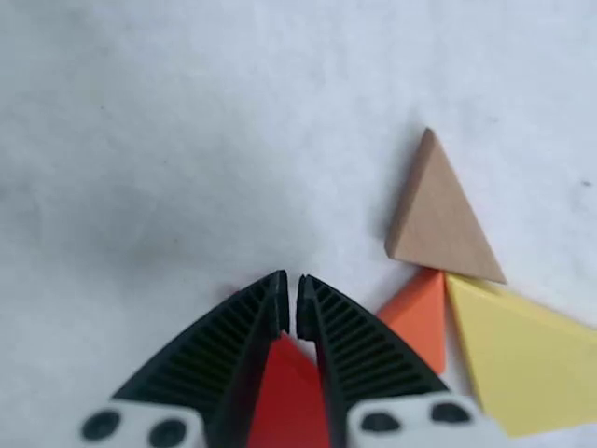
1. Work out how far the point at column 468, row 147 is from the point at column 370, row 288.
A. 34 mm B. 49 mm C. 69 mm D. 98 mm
B
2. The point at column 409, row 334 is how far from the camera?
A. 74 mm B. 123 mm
B
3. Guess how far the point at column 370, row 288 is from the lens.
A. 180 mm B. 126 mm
B
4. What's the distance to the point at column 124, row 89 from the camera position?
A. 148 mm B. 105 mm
B
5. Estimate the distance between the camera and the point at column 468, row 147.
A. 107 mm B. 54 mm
A
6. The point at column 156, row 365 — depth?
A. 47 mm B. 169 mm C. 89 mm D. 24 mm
C
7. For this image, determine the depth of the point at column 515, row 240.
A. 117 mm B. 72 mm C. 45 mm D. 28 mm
A
